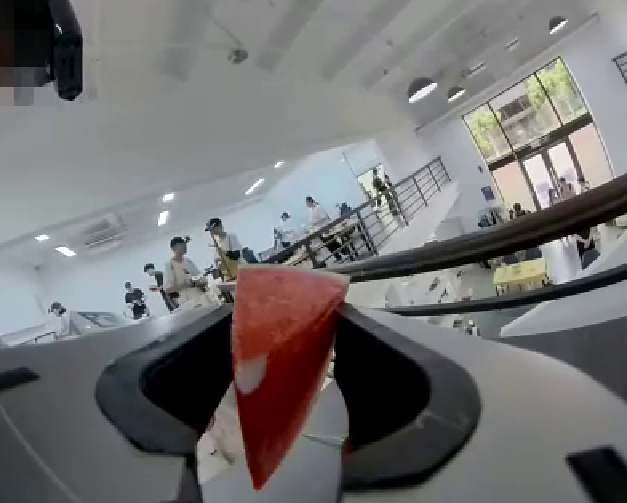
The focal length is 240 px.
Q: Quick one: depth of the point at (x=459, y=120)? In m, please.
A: Roughly 5.44 m from the viewpoint.
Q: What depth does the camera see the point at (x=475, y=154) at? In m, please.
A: It's about 5.60 m away.
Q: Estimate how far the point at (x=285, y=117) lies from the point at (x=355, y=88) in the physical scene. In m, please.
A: approx 2.34 m
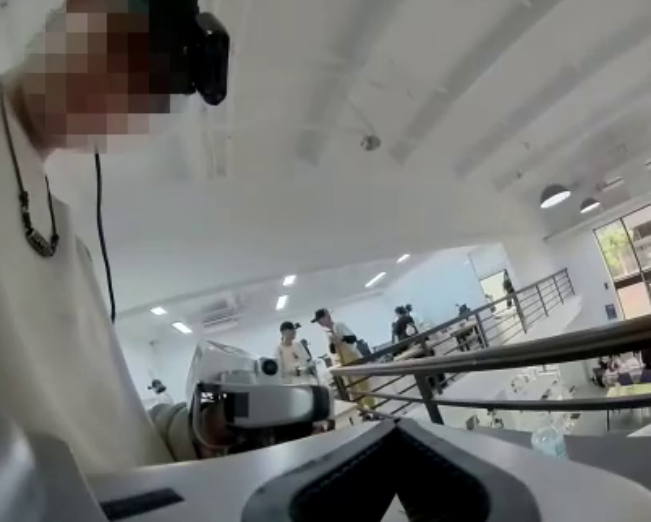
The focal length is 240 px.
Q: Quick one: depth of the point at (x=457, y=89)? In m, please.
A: Roughly 2.53 m from the viewpoint.
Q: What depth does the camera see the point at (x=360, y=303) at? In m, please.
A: It's about 6.44 m away.
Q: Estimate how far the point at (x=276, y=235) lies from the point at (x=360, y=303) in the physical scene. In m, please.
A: approx 4.11 m
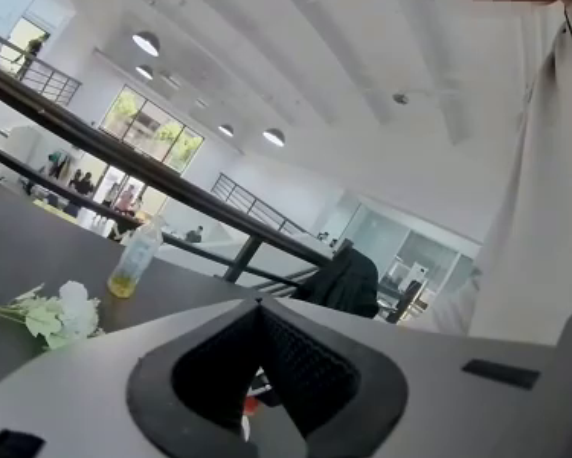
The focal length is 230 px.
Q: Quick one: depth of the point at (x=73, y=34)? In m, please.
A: Roughly 2.48 m from the viewpoint.
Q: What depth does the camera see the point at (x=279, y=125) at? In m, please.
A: It's about 6.48 m away.
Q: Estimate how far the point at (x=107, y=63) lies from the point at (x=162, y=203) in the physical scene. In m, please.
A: approx 4.29 m
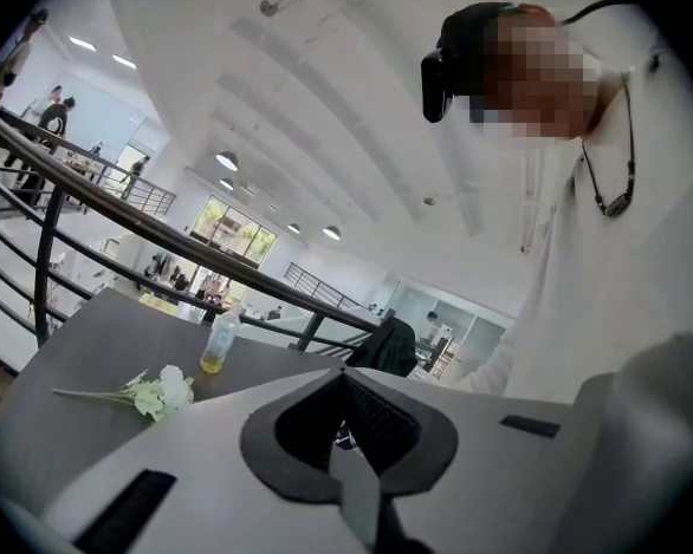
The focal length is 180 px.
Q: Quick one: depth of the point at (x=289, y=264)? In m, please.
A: Roughly 7.17 m from the viewpoint.
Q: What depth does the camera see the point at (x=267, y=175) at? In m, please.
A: It's about 5.10 m away.
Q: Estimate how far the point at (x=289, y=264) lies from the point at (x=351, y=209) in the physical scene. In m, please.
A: approx 3.46 m
